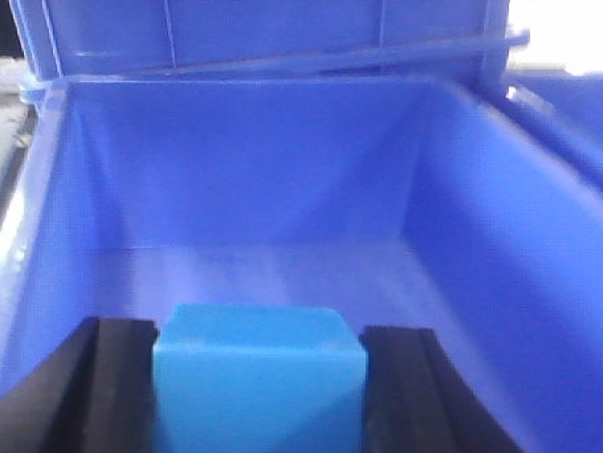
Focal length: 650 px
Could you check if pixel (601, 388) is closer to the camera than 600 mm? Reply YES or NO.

YES

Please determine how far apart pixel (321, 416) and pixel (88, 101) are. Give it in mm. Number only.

493

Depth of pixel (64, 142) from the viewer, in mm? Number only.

453

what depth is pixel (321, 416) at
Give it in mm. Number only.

104

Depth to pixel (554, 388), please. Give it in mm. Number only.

446

